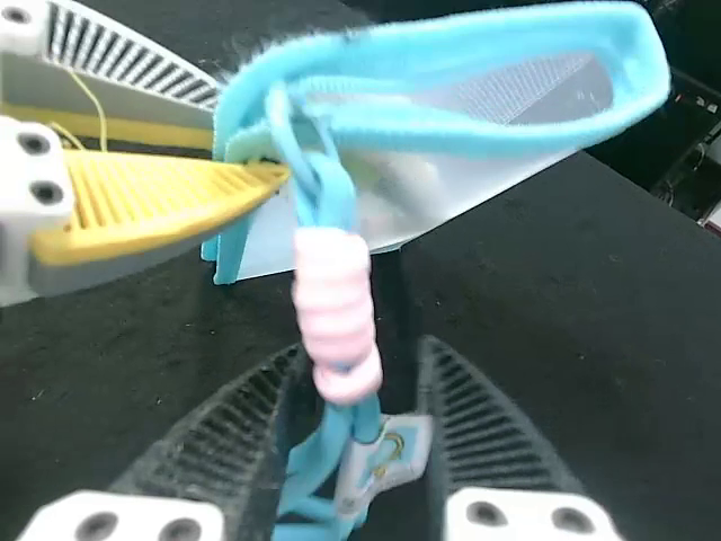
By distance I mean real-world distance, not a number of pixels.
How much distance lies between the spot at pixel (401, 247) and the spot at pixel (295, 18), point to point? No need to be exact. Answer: 28 centimeters
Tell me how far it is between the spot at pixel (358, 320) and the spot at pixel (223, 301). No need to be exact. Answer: 19 centimeters
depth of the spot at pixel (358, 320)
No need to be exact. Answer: 10 centimeters
